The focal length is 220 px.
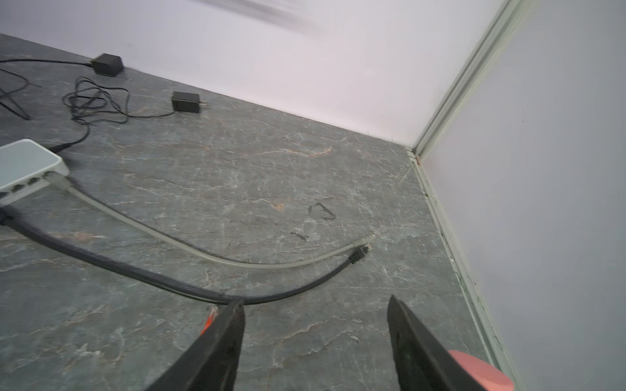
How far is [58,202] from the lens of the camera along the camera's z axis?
0.279 metres

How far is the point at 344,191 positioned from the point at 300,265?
17.7cm

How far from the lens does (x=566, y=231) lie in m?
0.304

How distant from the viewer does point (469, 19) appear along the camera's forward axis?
470mm

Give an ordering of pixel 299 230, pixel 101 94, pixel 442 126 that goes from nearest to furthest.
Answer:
1. pixel 299 230
2. pixel 101 94
3. pixel 442 126

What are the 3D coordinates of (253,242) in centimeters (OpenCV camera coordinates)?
(-8.9, 7.3, 31.1)

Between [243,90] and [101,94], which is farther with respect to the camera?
[243,90]

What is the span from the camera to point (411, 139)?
65.7 cm

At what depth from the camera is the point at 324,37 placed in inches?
19.84

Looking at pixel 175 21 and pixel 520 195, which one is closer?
pixel 520 195

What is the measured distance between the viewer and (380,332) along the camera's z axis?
0.274m

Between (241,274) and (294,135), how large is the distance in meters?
0.328

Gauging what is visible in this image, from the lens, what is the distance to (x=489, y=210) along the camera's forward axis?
0.422 metres

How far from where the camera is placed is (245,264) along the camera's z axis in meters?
0.276

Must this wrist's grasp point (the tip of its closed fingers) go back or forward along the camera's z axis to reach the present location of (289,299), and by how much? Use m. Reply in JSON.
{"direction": "forward", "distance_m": 0.178}

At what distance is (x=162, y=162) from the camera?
36.4cm

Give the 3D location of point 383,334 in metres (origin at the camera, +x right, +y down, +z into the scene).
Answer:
(0.084, 0.171, 0.273)

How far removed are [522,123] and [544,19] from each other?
0.175 metres

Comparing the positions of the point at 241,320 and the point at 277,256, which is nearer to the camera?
the point at 241,320

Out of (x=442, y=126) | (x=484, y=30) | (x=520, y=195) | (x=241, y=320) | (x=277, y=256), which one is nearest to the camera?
(x=241, y=320)

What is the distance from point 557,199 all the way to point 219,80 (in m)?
0.704

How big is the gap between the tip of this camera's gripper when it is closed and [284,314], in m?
0.192

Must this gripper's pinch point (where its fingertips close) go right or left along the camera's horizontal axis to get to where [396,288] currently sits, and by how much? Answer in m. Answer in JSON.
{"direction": "right", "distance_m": 0.118}

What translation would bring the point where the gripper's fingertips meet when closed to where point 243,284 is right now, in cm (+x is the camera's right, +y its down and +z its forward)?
(-8.9, 6.1, 17.7)

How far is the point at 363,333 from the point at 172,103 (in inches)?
21.46

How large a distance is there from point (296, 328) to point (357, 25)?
555 mm

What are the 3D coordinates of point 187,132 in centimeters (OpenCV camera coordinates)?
(-25.1, -10.2, 43.0)
